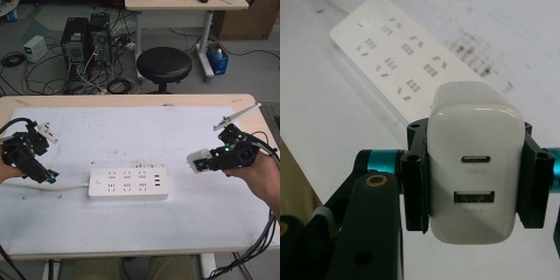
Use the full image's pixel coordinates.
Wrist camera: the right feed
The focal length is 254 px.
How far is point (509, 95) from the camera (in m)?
0.275
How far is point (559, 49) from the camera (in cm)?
28.0
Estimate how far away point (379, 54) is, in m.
0.293
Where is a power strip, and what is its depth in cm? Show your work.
Pixel: (398, 57)
Edges: (374, 84), (430, 34)
Span in the image = √((430 - 374)² + (84 - 34)²) = 75 px
Actual span ≈ 8.5 cm
Distance from the camera = focal length × actual span / span in the image = 254 × 8.5 / 75 = 28.8 cm
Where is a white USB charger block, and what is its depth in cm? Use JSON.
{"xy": [474, 167], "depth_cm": 9.1}
